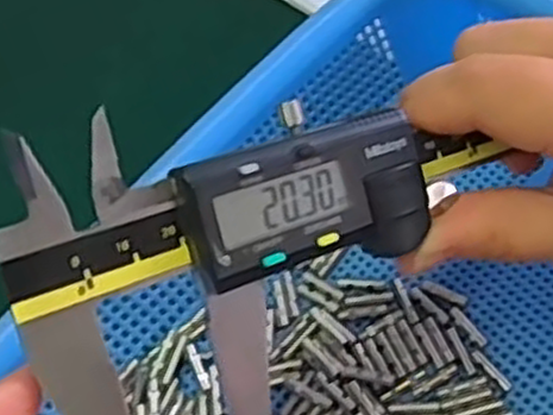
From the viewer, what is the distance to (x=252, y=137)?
0.338 meters

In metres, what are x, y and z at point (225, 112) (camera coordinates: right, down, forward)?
(-0.019, -0.038, 0.334)

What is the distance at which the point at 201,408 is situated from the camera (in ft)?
1.140

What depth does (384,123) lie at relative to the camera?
20.3 cm

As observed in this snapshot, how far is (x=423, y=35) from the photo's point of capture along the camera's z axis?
34.8 cm

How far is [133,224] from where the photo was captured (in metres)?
0.191

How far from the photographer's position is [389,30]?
350mm

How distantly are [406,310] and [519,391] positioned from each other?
0.055m

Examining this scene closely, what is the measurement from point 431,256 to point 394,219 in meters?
0.013

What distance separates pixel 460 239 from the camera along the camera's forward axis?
21.2cm

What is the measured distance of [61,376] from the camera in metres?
0.185

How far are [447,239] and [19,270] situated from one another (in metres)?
0.098

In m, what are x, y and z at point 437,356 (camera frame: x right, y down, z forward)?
(0.064, 0.059, 0.332)

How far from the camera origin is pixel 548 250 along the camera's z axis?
8.47 inches

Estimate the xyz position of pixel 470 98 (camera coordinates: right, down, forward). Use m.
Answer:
(0.048, -0.027, 0.200)
